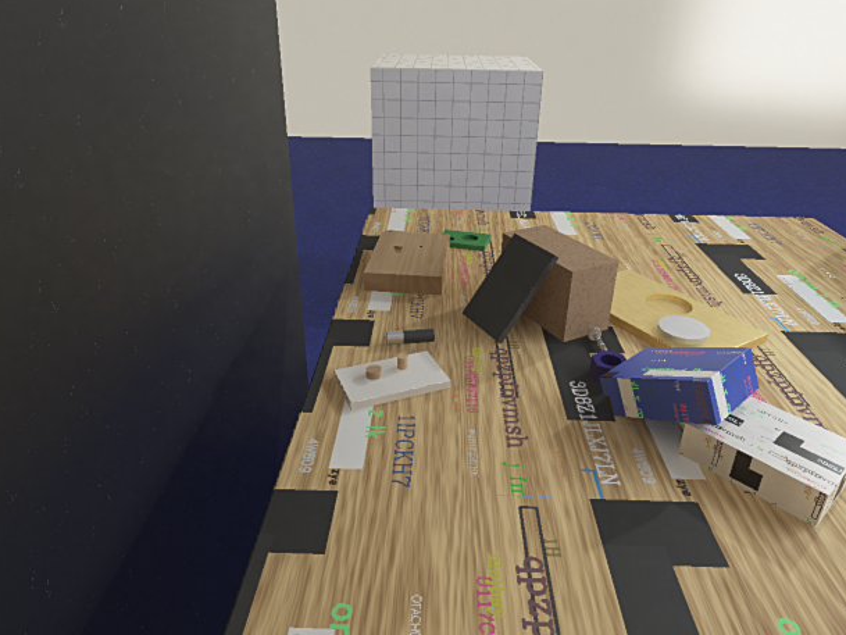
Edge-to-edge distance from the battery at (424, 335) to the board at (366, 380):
2.5 centimetres
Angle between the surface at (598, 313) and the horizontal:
90°
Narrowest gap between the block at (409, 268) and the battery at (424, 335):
10.5 centimetres
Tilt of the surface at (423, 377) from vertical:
90°
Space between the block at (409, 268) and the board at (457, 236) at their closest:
1.1 centimetres
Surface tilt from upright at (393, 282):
0°
